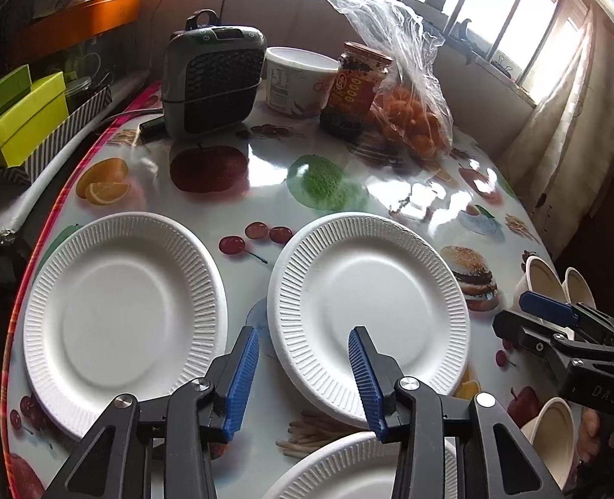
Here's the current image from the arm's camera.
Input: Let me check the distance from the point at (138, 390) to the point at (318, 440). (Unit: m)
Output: 0.120
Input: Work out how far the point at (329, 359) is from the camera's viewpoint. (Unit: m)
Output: 0.165
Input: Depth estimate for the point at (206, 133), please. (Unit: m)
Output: 0.270
